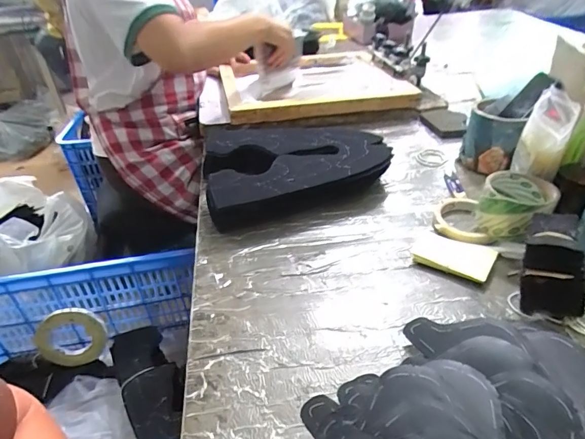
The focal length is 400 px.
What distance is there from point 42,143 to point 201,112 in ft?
6.761

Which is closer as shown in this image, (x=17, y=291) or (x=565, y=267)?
(x=565, y=267)

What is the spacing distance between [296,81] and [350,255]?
2.052 feet

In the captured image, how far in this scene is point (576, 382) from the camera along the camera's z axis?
348mm

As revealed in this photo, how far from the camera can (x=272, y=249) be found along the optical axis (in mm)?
554

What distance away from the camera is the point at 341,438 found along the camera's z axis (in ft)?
1.063

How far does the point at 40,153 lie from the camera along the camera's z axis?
240.0 cm

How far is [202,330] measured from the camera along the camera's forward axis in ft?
1.457

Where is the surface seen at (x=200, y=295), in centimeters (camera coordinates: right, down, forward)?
(-11.1, 9.2, 48.6)

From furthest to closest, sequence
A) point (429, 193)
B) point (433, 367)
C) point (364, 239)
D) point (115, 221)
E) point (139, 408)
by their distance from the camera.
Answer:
point (115, 221) → point (139, 408) → point (429, 193) → point (364, 239) → point (433, 367)

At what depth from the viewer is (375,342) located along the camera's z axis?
42.9 centimetres

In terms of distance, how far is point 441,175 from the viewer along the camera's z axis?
697 millimetres

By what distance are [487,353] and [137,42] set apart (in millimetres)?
726

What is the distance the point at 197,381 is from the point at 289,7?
5.121 ft

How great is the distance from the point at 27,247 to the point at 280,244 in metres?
1.018

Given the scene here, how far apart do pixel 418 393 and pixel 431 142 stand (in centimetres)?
58.1

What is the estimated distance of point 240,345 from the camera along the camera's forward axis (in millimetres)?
429

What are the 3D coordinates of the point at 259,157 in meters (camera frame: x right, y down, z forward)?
(-0.054, -0.100, 0.648)

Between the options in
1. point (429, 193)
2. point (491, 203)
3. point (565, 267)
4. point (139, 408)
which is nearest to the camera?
point (565, 267)

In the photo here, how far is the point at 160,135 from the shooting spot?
0.888 metres

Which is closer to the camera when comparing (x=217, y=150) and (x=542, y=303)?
(x=542, y=303)

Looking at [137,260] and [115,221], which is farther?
[115,221]

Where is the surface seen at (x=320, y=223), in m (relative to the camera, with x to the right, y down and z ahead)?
(0.041, 0.006, 0.600)
